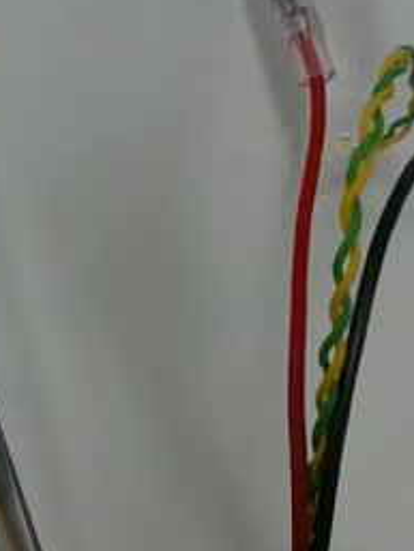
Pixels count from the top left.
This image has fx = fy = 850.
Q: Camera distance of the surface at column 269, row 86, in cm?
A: 13.0 cm
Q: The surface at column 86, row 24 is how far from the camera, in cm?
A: 13.0 cm
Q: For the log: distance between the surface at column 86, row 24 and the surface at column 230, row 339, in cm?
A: 5.4 cm
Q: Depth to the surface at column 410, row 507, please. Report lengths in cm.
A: 14.8 cm
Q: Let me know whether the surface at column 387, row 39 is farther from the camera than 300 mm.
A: nope
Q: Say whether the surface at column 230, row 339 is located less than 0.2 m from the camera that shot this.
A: yep
